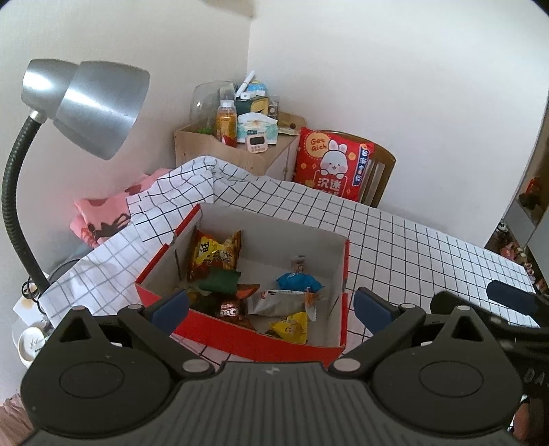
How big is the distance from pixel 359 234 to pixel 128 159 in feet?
2.17

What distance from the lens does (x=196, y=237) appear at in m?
0.45

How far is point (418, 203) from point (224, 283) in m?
1.24

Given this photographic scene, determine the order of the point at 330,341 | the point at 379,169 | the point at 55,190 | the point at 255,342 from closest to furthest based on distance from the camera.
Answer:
the point at 255,342 → the point at 330,341 → the point at 55,190 → the point at 379,169

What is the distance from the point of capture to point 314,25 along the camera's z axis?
0.90 meters

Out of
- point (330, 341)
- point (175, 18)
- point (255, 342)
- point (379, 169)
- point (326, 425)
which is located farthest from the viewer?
point (379, 169)

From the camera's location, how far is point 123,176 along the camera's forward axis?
0.64 metres

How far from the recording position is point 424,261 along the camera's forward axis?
1.787 feet

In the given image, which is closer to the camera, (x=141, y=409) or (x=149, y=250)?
(x=141, y=409)

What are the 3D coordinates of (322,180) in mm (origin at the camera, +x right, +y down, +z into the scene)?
(232, -224, 1157)

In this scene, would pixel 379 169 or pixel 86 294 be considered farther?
pixel 379 169

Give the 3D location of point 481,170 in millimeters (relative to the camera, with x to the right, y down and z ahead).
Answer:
(1091, -304, 978)

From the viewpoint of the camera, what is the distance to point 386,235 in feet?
2.01

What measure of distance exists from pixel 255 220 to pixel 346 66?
0.98 m

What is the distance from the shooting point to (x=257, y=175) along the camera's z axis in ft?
2.53

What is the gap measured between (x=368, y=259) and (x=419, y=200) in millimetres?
914

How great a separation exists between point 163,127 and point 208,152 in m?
0.18

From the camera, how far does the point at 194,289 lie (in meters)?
0.41

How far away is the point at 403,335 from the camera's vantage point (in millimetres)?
71

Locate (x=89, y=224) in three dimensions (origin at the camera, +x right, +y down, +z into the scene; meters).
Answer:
(-0.410, -0.011, 0.470)

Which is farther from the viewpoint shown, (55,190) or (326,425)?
(55,190)

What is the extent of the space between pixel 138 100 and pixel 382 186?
45.46 inches

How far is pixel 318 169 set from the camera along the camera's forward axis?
1.14m
